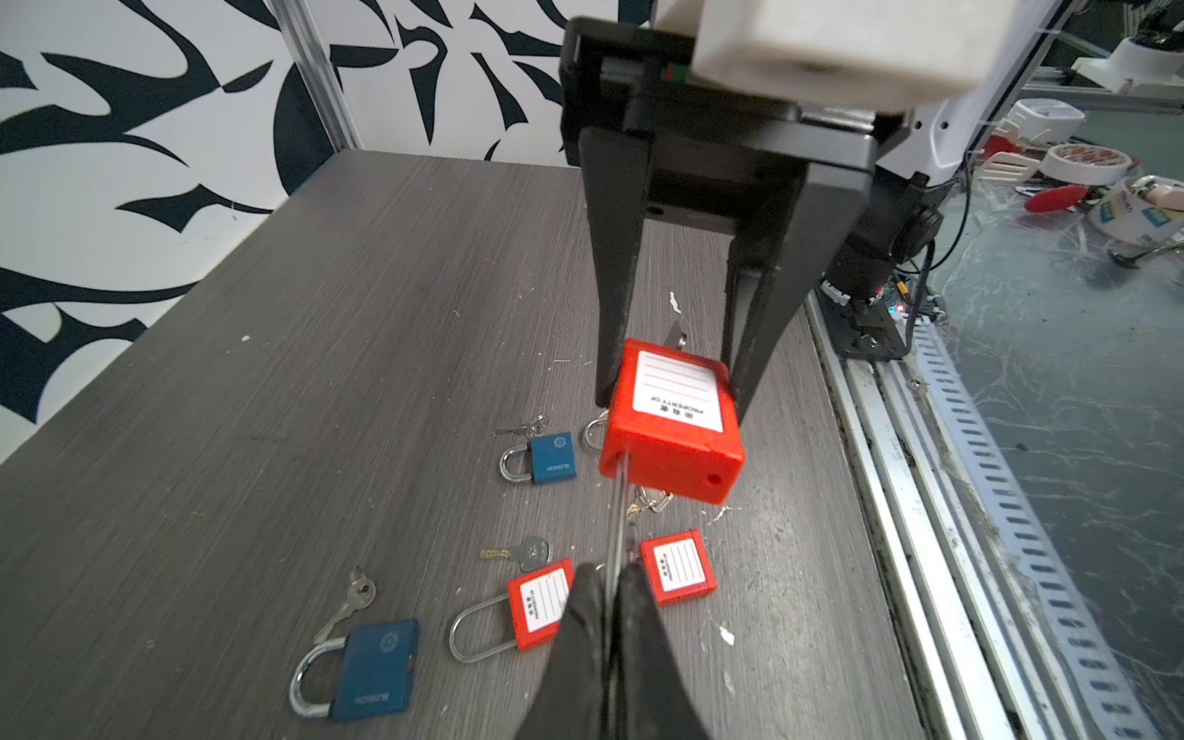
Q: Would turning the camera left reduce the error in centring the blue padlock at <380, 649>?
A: Yes
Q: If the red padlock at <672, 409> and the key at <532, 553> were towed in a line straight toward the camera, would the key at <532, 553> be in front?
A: No
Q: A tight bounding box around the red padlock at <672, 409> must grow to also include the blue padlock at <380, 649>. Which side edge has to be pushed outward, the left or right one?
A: Left
